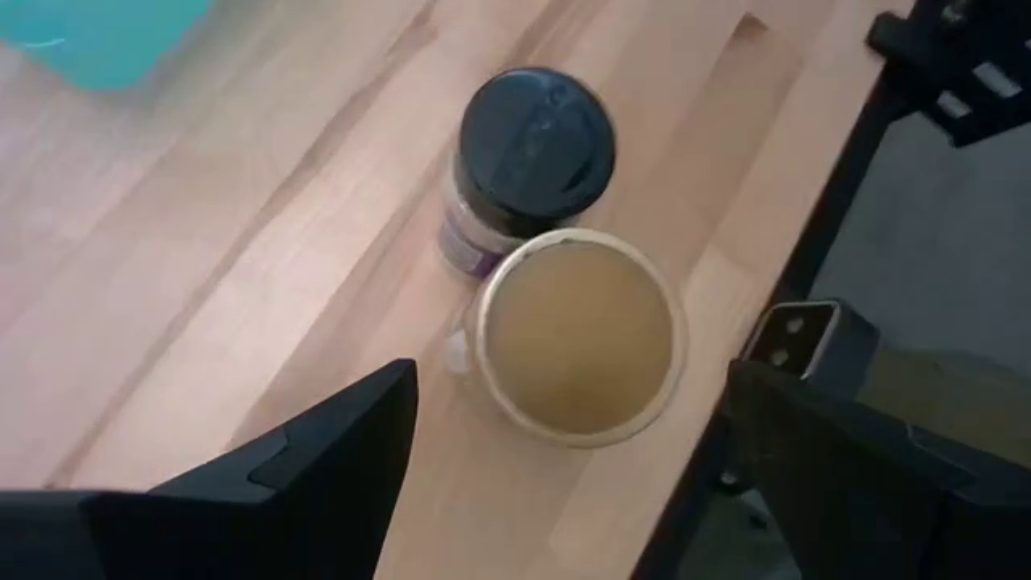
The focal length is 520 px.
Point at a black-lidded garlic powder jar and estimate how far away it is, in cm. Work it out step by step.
Position in the image: (532, 153)
Opposite edges: (472, 97), (552, 227)
Size in pixels = √((552 − 472)² + (227 − 97)²) = 153 px
Physical size ≈ 4.1 cm
Distance = focal length × physical size ÷ size in pixels = 520 × 4.1 ÷ 153 = 13.9 cm
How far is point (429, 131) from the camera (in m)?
0.250
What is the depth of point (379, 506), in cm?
8.6
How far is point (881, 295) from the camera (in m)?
1.290
